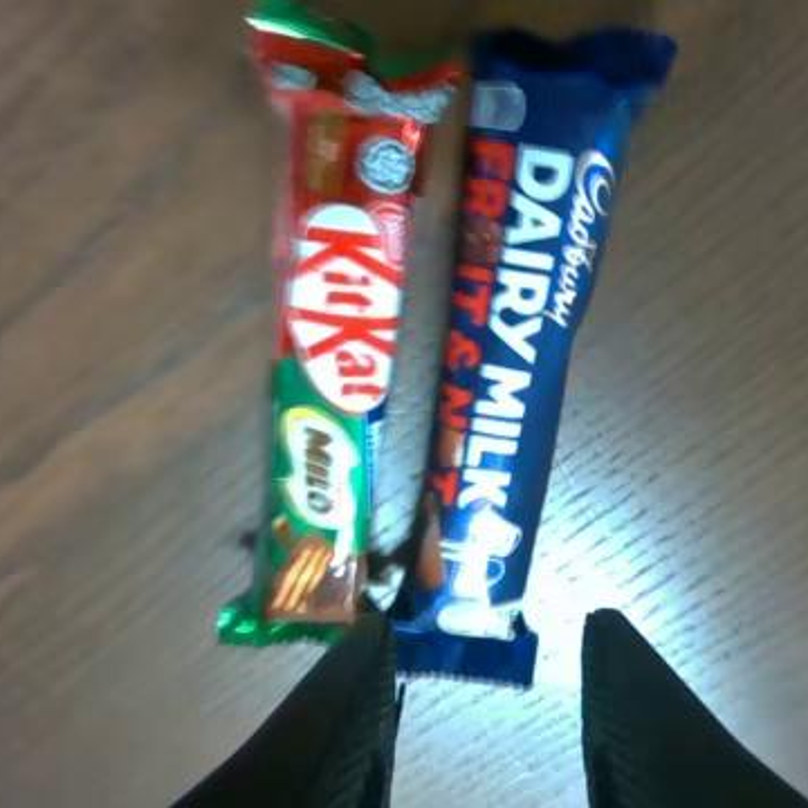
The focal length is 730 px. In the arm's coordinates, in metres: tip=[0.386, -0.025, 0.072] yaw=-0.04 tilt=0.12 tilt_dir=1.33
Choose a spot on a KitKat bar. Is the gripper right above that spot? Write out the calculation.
KitKat bar: pixel (360, 102)
Going straight down, the gripper lands at: (475, 478)
Error right in the image ~ -0.021 m
Error up in the image ~ 0.073 m
Image right, in the arm's axes = (cos(yaw), sin(yaw)) = (cos(-0.04), sin(-0.04)) = (0.999, -0.040)
Image up, in the arm's axes = (-sin(yaw), cos(yaw)) = (0.040, 0.999)
Move = error right * image right + error up * image up = -0.021 * (0.999, -0.040) + 0.073 * (0.040, 0.999) = (-0.018, 0.074) m
Goal = tip + move = (0.386, -0.025) + (-0.018, 0.074) = (0.368, 0.049) m
Length of the move = sqrt((-0.018)**2 + 0.074**2) = 0.076 m
Lined up (within 0.02 m)? 0.076 >= 0.02, so no
